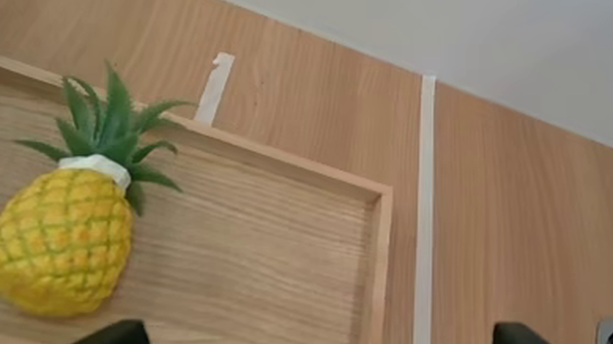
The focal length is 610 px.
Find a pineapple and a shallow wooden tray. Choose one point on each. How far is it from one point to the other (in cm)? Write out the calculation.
Pineapple: pixel (57, 248), depth ≈ 25.5 cm
Shallow wooden tray: pixel (256, 275), depth ≈ 34.7 cm
Gap in the image plane ≈ 6.8 cm
Depth gap = 34.7 - 25.5 = 9.2 cm
Total distance = √(gap in the image plane² + depth gap²) = √(6.8² + 9.2²) = 11.4 cm
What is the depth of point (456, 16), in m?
0.48
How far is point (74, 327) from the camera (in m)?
0.29
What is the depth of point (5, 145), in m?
0.33
